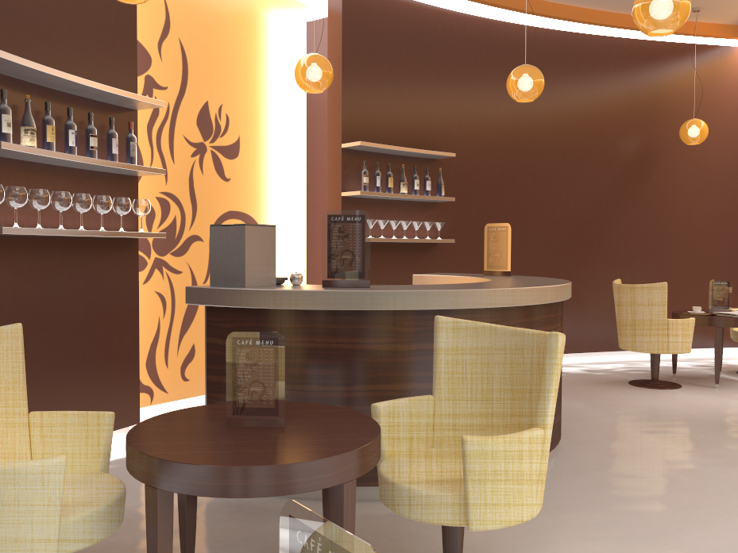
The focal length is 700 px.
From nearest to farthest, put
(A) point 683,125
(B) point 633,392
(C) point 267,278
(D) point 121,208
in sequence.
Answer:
(C) point 267,278
(D) point 121,208
(B) point 633,392
(A) point 683,125

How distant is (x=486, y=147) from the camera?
7.65 meters

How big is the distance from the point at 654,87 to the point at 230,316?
6.74 meters

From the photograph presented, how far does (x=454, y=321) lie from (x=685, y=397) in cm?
414

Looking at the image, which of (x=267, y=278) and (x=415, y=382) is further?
(x=267, y=278)

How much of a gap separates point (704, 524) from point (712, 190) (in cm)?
631

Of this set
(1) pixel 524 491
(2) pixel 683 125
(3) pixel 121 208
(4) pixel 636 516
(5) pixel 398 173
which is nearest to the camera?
(1) pixel 524 491

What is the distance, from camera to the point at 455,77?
7403 mm

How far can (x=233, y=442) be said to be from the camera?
7.46 feet

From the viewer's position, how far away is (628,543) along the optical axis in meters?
3.17

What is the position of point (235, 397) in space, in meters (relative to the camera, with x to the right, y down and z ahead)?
(-0.47, 0.43, 2.48)

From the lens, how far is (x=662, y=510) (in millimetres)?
3568

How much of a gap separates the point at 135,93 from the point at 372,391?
105 inches

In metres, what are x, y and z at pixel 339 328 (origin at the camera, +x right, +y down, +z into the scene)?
(-0.15, 0.27, 3.58)

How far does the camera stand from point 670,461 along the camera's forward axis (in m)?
4.40

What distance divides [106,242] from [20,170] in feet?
2.56

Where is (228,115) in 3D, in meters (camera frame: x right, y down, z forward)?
(-1.28, -1.47, 6.39)

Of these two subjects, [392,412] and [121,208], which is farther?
[121,208]

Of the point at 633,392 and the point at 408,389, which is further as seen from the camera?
the point at 633,392

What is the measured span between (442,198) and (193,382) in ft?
9.74

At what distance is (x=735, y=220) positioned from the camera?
877 centimetres

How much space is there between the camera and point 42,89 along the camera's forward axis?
403cm

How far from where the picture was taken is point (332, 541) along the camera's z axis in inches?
29.5
